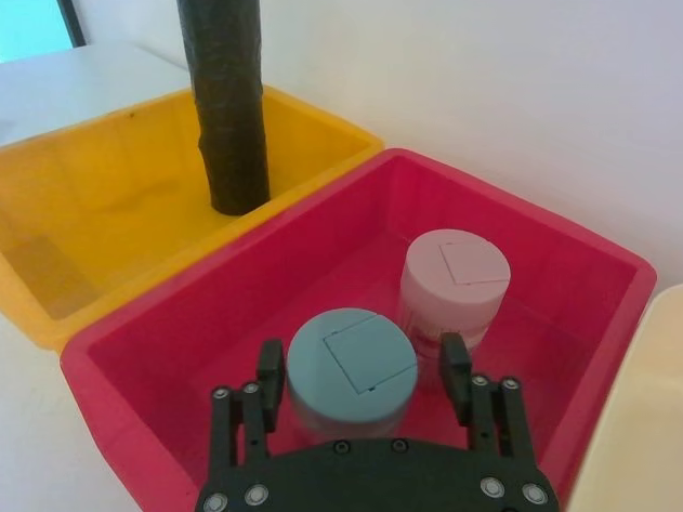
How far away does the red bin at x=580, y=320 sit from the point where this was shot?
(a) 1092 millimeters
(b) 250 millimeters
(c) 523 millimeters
(b)

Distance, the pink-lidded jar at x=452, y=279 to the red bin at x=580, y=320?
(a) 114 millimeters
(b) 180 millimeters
(a)

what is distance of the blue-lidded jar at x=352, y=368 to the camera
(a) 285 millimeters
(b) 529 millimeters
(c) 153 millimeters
(c)

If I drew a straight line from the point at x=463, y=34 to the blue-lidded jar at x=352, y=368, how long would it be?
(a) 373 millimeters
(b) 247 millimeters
(b)

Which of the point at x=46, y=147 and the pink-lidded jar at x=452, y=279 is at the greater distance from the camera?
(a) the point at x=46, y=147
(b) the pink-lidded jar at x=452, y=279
(a)

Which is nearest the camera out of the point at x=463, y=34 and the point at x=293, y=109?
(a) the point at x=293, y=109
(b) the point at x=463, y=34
(b)

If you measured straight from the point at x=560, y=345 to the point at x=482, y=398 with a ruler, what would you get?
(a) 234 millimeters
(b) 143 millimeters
(b)

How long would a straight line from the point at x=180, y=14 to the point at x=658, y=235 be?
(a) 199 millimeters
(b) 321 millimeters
(b)

